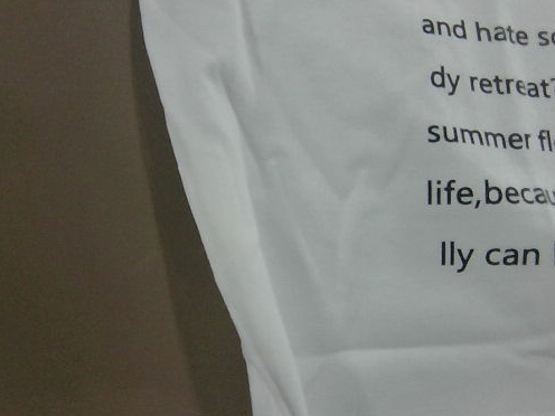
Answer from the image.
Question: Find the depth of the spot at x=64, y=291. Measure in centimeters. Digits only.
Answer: 17.8

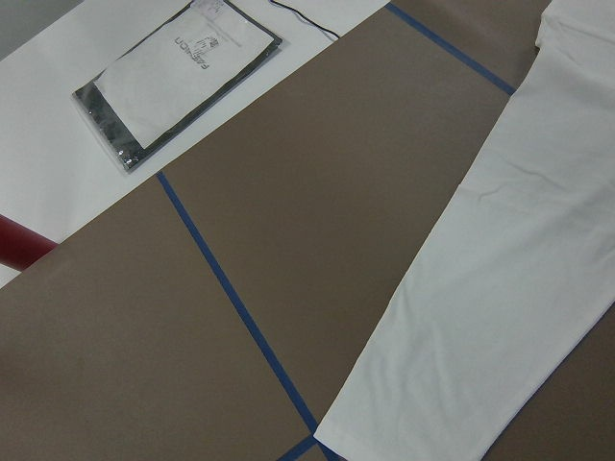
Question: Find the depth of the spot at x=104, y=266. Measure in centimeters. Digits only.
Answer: 57.3

